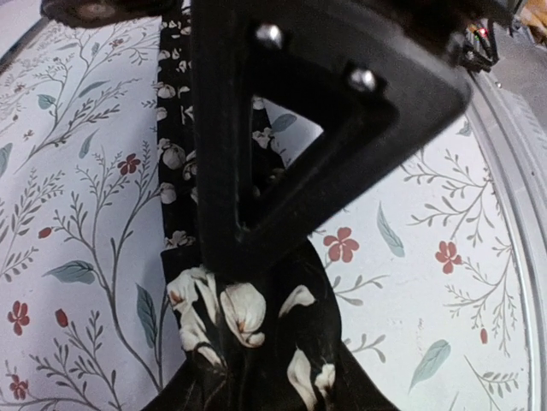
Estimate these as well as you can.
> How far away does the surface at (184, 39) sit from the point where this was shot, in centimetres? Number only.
21.5
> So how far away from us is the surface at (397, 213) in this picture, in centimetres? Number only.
14.9
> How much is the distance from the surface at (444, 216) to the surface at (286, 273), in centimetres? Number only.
11.6
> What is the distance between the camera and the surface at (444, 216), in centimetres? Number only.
15.1
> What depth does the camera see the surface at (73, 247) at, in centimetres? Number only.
12.4
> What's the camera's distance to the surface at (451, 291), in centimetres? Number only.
12.7
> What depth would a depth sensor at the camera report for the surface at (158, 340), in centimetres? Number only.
10.7
